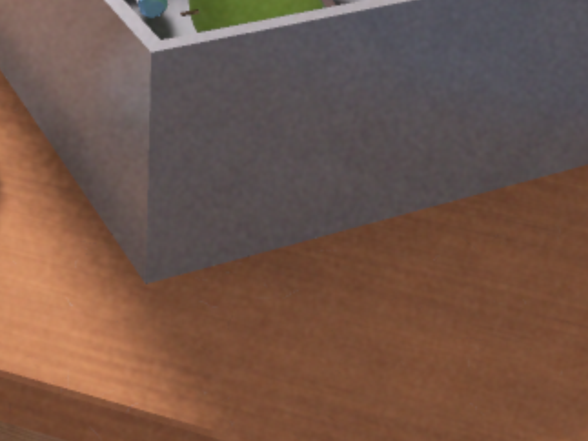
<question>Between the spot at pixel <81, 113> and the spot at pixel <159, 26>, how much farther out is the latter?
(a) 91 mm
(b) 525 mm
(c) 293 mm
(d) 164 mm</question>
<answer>(d) 164 mm</answer>
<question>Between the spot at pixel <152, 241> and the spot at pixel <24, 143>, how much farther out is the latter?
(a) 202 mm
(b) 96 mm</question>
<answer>(b) 96 mm</answer>
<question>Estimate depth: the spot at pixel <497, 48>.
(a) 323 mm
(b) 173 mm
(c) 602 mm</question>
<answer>(c) 602 mm</answer>
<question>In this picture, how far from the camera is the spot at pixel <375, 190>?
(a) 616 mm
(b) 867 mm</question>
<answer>(a) 616 mm</answer>
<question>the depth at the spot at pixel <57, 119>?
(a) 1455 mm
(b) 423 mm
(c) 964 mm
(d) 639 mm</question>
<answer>(d) 639 mm</answer>
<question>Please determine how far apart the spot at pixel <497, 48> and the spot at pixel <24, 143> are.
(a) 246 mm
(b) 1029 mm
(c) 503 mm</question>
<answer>(a) 246 mm</answer>
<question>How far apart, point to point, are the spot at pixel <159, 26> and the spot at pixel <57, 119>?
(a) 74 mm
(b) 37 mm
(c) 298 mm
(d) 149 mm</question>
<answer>(d) 149 mm</answer>
